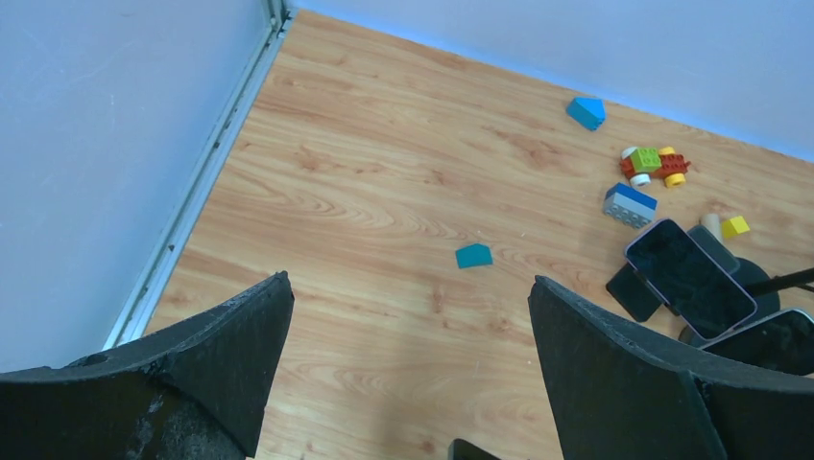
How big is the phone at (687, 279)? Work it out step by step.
True size ≈ 14.6 cm
Edges: (642, 235), (734, 325)
Apparent size = √((734 - 642)² + (325 - 235)²) = 129 px
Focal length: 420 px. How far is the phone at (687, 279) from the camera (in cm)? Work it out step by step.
Depth = focal length · true size / apparent size = 420 · 14.6 / 129 = 47.5 cm
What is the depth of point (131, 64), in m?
0.411
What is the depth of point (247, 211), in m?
0.540
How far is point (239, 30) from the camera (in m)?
0.598
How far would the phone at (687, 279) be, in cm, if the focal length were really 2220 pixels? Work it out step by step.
Depth = focal length · true size / apparent size = 2220 · 14.6 / 129 = 251.3 cm
